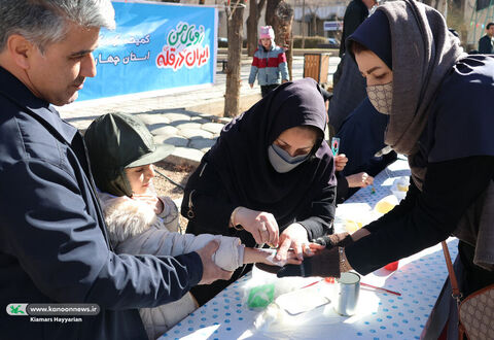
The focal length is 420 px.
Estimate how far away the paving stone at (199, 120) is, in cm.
797.5
